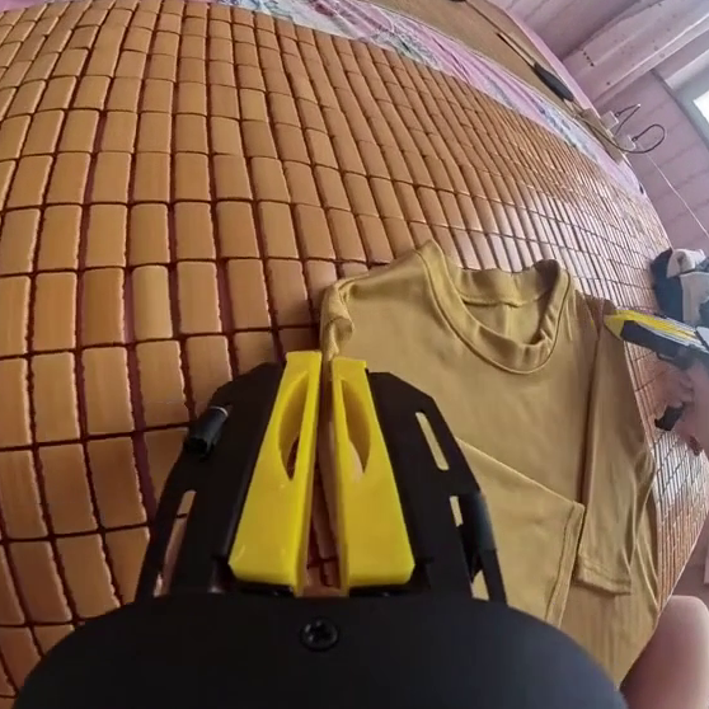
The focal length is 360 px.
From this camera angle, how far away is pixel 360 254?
25.8cm

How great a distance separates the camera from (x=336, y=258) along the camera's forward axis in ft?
0.811

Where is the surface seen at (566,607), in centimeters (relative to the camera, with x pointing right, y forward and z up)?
(21.2, 26.4, -24.8)

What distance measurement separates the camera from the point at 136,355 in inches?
6.56

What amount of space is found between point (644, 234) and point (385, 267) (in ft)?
3.361

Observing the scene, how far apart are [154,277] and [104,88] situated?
18.6 centimetres

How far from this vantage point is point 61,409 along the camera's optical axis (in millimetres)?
140

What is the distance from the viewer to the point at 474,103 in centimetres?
46.2

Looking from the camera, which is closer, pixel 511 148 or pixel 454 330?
pixel 454 330

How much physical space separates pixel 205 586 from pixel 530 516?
0.298 meters

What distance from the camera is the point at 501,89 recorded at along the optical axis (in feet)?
1.856

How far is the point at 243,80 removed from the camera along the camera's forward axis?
0.846 feet

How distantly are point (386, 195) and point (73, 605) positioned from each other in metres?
0.362

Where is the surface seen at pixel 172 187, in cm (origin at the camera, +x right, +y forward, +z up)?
(-11.9, 20.1, 11.1)

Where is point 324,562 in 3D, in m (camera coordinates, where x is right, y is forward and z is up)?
(-0.016, 0.183, -0.118)

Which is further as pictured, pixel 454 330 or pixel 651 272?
pixel 651 272

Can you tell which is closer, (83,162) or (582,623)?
(83,162)

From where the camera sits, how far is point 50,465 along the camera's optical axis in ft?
0.428

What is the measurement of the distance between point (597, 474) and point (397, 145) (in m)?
0.417

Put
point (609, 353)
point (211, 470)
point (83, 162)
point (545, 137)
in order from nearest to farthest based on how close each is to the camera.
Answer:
point (211, 470)
point (83, 162)
point (609, 353)
point (545, 137)

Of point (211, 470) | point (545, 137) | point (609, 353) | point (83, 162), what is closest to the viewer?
point (211, 470)

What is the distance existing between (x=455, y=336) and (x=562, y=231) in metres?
0.332

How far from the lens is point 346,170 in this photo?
282mm
